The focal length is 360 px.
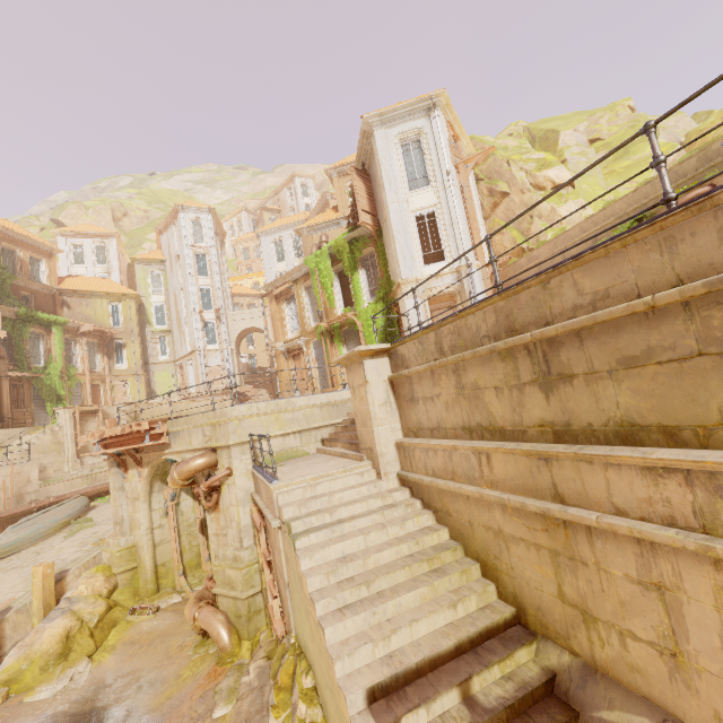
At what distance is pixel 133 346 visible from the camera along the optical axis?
120ft

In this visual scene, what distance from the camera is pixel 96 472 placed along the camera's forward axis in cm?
2258

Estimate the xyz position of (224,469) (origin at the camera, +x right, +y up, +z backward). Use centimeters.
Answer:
(-404, -318, -1064)

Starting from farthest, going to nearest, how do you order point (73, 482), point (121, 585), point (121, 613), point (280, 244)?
point (280, 244)
point (73, 482)
point (121, 585)
point (121, 613)

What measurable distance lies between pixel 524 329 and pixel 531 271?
1294 centimetres

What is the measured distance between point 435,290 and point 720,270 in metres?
14.2

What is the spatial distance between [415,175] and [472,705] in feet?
62.1

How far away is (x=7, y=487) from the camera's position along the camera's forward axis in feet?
58.7

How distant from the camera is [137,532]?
13.5 metres

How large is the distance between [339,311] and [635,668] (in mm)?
20352

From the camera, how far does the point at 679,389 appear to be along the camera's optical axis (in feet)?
10.8

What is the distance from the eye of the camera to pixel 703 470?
9.98 feet

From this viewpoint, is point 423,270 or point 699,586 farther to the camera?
point 423,270

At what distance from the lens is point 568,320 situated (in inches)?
165

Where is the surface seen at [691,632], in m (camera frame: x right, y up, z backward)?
(2.97, -2.43, -3.25)

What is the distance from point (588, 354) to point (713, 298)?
3.89 ft

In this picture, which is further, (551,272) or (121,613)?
(121,613)

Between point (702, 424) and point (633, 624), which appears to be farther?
point (633, 624)

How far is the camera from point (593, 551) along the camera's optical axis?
4023 mm

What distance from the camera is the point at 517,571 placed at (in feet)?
16.7

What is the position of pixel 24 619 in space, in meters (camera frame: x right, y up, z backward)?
(-10.55, -8.08, -11.31)

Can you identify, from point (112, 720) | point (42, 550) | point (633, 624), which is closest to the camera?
point (633, 624)

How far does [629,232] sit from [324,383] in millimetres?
21042
